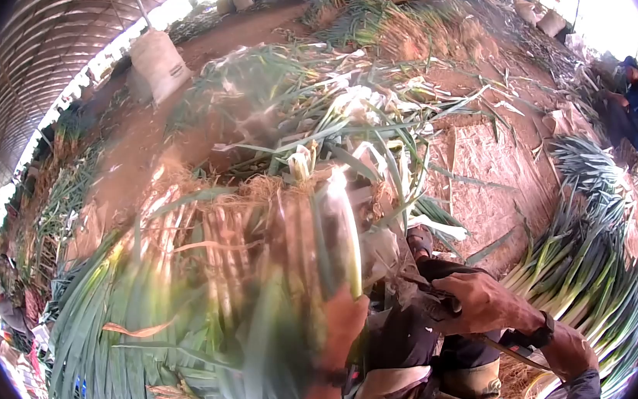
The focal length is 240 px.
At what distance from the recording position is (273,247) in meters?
0.579

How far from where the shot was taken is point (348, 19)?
1645 millimetres

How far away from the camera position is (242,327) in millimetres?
458

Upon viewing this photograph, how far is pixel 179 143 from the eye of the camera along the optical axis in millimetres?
1493

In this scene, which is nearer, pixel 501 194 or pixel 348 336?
pixel 348 336

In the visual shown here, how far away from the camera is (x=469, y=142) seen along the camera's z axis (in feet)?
3.291

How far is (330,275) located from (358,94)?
1049mm

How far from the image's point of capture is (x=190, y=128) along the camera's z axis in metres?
1.518

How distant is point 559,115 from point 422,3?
5.026 feet

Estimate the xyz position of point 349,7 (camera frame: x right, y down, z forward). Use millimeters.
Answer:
(276, -1783, 1660)

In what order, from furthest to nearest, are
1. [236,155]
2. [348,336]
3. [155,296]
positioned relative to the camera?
[236,155] → [155,296] → [348,336]

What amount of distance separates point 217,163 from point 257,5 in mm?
4813

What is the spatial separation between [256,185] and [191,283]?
35.6 centimetres

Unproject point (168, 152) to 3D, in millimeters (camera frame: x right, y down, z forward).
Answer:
(-1103, -337, 1461)

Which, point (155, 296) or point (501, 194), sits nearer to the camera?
point (155, 296)

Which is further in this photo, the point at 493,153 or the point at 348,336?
the point at 493,153

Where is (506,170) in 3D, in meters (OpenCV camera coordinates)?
(0.899, -0.138, 0.870)

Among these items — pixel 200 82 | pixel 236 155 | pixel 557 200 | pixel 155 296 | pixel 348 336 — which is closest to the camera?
pixel 348 336

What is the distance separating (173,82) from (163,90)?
15.1 centimetres

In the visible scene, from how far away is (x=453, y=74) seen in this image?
131.3 centimetres

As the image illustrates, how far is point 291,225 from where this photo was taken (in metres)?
0.601

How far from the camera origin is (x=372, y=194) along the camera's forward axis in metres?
0.673

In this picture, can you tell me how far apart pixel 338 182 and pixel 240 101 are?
118.0 centimetres
